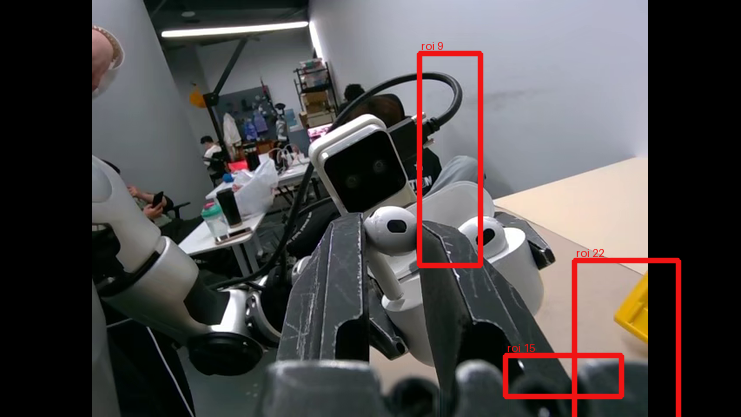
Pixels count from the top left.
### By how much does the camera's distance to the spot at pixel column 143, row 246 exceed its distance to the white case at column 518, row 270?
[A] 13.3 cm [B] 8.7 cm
A

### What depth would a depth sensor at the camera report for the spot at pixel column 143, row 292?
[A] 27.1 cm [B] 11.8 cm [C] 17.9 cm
A

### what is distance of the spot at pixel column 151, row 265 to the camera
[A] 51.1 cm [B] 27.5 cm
B

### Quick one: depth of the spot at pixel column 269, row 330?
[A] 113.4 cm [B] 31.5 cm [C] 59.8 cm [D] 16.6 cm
B

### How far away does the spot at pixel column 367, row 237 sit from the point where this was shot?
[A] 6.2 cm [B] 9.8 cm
B

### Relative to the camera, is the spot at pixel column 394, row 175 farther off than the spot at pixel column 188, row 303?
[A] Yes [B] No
B

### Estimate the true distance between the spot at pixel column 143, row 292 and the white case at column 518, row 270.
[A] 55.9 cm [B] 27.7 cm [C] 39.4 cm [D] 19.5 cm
B

